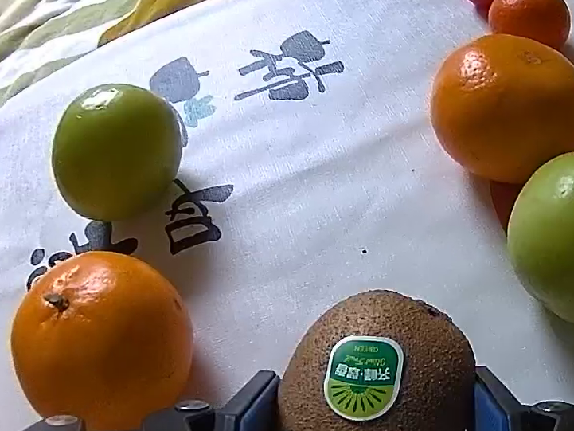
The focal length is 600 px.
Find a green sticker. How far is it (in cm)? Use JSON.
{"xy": [364, 370], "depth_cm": 12.9}
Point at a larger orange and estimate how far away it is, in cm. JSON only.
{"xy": [103, 334], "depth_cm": 15.5}
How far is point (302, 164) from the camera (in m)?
0.237
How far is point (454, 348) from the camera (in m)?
0.138
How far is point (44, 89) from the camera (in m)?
0.302
